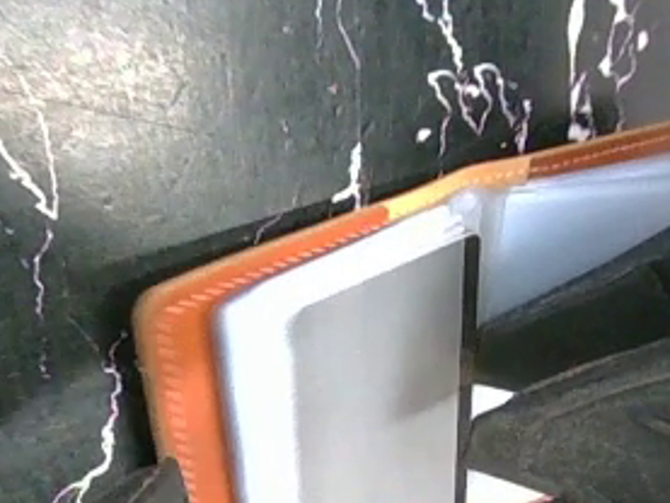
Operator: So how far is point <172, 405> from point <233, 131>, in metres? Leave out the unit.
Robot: 0.051
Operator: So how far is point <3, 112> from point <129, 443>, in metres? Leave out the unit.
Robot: 0.067
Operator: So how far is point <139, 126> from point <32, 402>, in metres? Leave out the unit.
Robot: 0.051
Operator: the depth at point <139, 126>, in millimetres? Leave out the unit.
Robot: 163
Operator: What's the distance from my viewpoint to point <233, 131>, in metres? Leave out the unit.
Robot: 0.174
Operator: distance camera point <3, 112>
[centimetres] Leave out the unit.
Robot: 14.8
